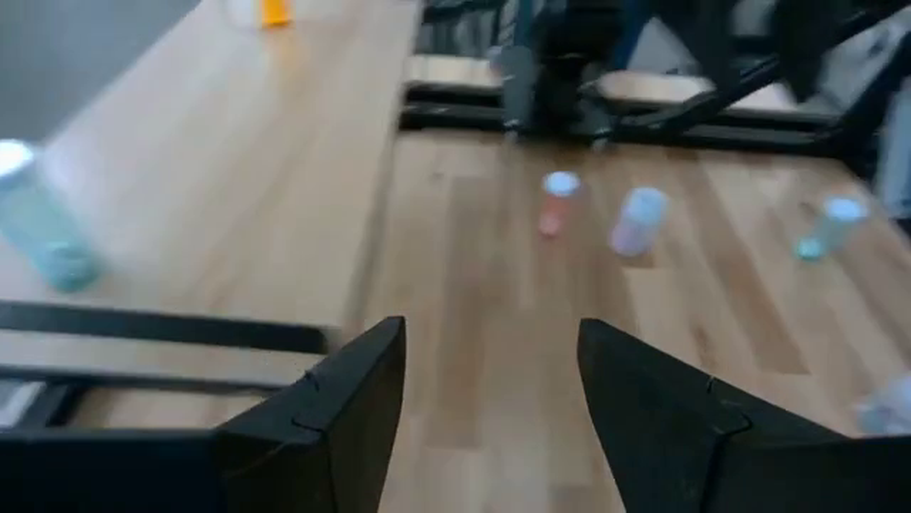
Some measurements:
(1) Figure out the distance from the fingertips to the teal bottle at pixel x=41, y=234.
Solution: 7.4 inches
